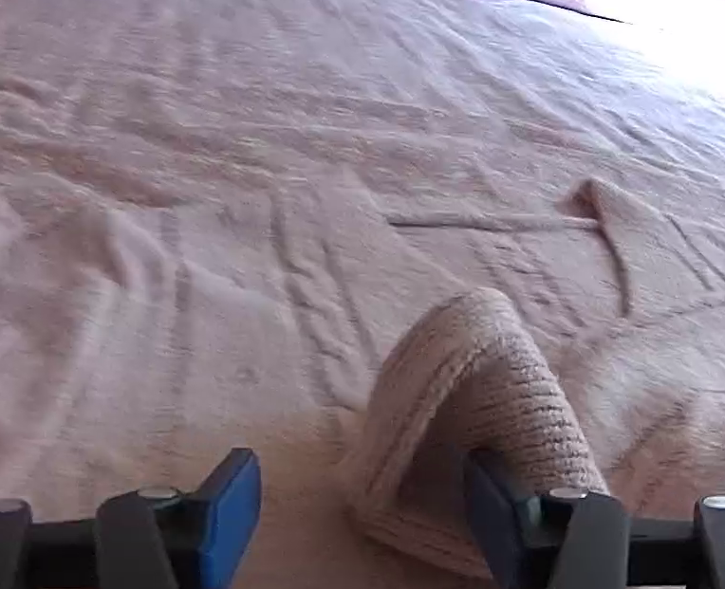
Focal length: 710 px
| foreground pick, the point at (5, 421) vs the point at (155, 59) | The point at (5, 421). |
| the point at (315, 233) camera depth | 0.307 meters. |
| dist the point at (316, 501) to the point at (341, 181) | 0.185 meters. |
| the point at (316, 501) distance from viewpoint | 0.186 meters. |
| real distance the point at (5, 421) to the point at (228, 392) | 0.071 meters. |
